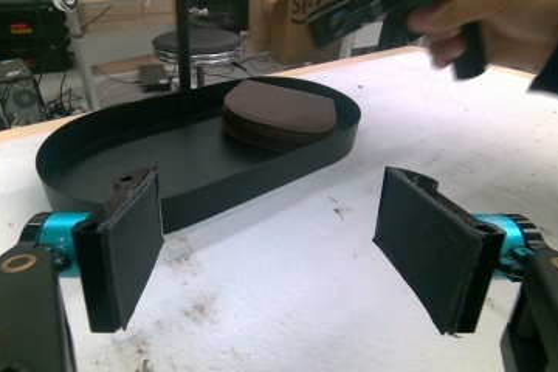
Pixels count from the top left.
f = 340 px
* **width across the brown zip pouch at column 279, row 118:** 10.5 centimetres
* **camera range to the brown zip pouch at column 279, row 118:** 31.2 centimetres
